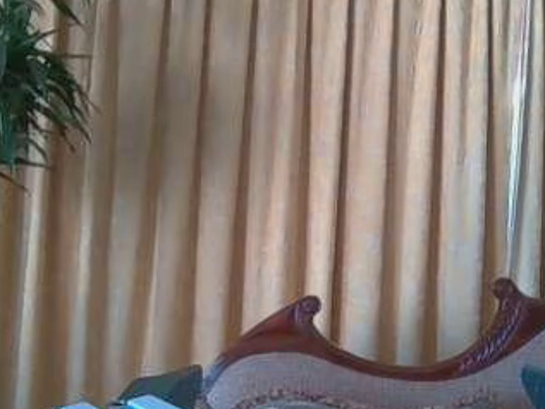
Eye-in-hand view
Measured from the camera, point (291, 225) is 8.1 feet away.
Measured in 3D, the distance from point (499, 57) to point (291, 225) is 3.2 feet.
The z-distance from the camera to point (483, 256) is 7.8 feet.
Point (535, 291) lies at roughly 7.6 feet from the camera.
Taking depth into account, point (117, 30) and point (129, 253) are 2.7 feet apart.
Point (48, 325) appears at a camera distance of 8.2 feet.
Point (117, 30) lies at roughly 8.4 feet from the camera.
